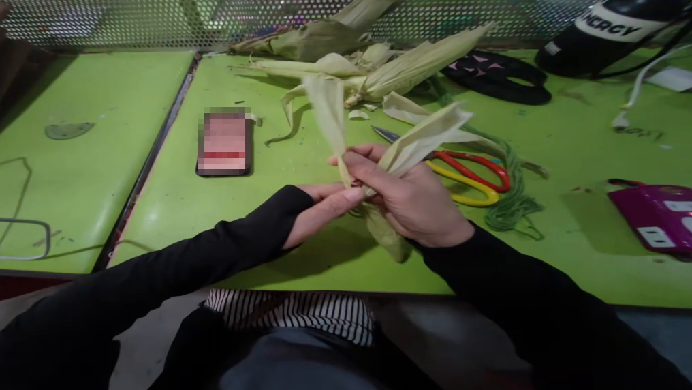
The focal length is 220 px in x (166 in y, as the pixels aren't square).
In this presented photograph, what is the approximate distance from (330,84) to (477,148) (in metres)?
0.308

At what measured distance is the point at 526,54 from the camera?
22.33 inches

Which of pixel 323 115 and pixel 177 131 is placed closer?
pixel 323 115

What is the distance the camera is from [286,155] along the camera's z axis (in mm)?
316

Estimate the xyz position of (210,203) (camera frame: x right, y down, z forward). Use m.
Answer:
(-0.174, 0.016, 0.248)

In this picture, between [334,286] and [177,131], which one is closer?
[334,286]

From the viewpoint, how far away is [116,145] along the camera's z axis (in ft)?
0.789

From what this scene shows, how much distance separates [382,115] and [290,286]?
37.0 centimetres

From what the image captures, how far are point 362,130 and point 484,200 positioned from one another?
207 millimetres

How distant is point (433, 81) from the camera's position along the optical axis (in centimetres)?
43.5

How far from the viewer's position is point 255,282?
0.729 ft

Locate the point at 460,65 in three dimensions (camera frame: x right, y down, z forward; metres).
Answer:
(0.217, -0.345, 0.503)

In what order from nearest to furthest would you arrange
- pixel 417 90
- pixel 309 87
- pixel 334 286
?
pixel 309 87 → pixel 334 286 → pixel 417 90

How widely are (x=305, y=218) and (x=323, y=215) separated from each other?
0.014 meters

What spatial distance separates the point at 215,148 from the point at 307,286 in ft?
0.907

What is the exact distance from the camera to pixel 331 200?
0.175 m

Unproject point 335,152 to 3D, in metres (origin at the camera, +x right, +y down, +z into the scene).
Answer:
(-0.008, -0.044, 0.170)

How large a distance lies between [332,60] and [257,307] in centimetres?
62.8

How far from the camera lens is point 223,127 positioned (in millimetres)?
292

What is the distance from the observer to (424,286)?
10.82 inches

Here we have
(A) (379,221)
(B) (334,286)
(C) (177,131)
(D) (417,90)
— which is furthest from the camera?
(D) (417,90)

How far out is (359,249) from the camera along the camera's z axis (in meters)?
0.281

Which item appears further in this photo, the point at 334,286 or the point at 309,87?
the point at 334,286
